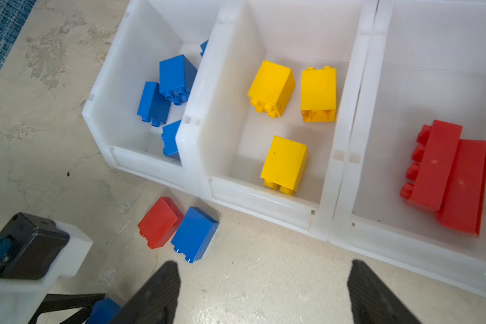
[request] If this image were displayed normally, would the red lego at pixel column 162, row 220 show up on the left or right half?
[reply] left
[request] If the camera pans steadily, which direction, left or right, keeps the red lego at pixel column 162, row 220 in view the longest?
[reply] left
